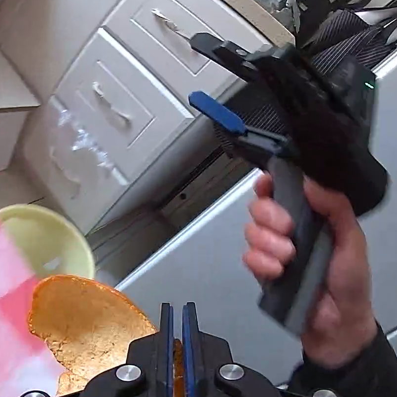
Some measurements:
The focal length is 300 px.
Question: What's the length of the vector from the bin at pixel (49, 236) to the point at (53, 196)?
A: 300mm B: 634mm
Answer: A

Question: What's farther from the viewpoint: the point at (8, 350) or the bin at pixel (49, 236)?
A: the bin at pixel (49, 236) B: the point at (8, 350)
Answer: A

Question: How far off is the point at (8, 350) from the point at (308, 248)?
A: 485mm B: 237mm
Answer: B

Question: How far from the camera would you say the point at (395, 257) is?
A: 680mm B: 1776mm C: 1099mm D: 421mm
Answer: D

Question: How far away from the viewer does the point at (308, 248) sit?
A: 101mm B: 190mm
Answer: B

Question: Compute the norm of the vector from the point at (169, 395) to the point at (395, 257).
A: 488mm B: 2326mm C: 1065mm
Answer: A

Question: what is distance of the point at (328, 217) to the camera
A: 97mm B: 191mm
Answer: B

